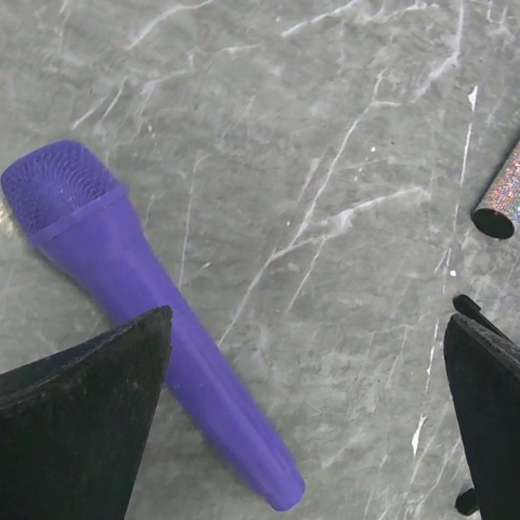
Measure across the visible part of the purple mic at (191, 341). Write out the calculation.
True span ≈ 20.5 cm
Edges: (24, 156), (286, 446)
Span in the image = √((286 - 24)² + (446 - 156)²) = 391 px
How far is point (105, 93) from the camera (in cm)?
25.0
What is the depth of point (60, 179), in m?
0.196
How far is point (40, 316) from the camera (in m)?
0.230
